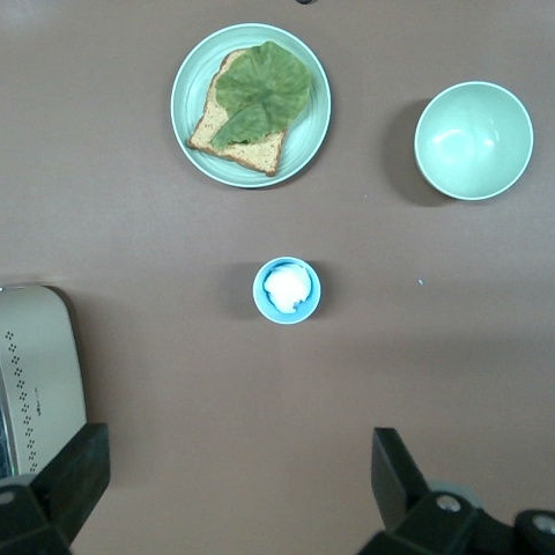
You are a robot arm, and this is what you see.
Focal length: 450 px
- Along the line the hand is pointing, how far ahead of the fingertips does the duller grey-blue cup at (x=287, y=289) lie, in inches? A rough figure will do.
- About 16 inches along the axis.
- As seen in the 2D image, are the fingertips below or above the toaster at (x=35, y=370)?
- In the 2D image, the fingertips are below the toaster at (x=35, y=370).
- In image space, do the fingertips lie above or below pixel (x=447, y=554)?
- The fingertips appear above pixel (x=447, y=554) in the 2D image.
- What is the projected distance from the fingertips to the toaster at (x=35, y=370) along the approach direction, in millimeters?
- About 337 millimeters.
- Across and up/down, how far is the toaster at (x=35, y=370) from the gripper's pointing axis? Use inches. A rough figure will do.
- The gripper should go 10 inches left and 3 inches down.
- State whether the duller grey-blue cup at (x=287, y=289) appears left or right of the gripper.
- Easy: right.
